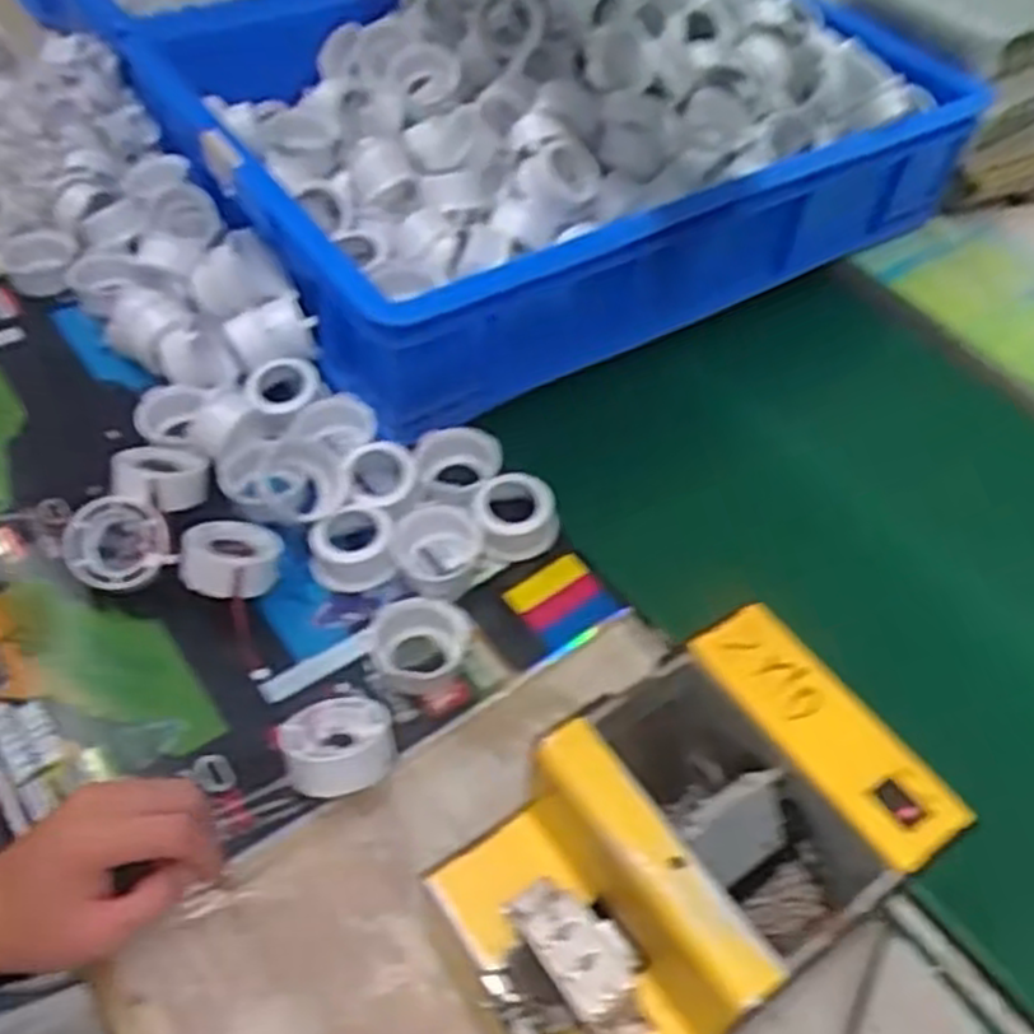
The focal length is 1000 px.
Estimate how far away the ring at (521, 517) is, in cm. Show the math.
Edge pixels: (472, 514), (559, 514)
True size ≈ 5.6 cm
Size in the image = 559 - 472 = 87 px
Distance = focal length * true size / size in the image = 1000 * 5.6 / 87 = 64.4 cm
